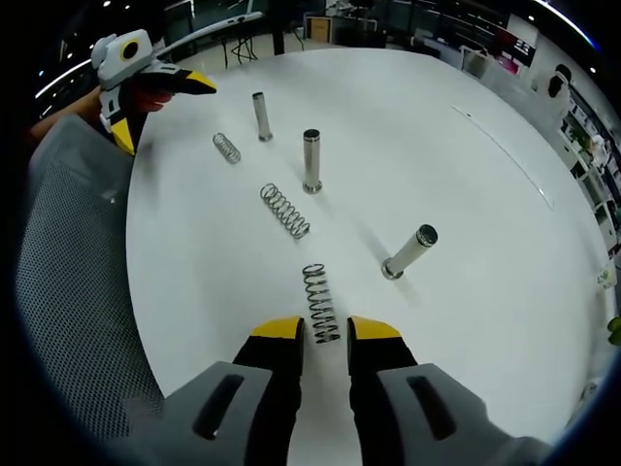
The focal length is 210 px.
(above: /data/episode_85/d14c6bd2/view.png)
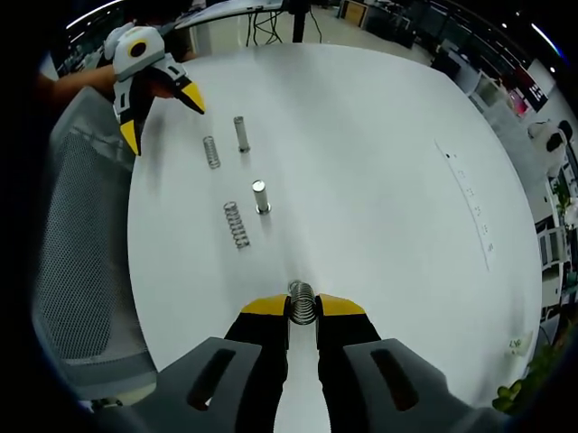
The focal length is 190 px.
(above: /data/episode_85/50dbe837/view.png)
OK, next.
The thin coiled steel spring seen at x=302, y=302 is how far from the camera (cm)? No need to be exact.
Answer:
11 centimetres
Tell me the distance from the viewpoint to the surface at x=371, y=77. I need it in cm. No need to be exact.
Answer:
37 centimetres
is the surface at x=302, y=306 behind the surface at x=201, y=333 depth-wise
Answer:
no
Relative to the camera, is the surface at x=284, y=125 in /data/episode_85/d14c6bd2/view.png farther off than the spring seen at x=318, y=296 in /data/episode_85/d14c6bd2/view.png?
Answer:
yes
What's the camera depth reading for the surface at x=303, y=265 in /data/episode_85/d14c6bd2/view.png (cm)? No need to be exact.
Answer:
14 centimetres
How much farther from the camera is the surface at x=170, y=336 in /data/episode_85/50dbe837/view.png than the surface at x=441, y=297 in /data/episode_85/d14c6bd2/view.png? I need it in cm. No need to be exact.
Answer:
3 centimetres
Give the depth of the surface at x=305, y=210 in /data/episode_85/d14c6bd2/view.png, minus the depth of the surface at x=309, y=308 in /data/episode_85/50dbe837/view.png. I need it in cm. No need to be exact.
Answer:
6 centimetres
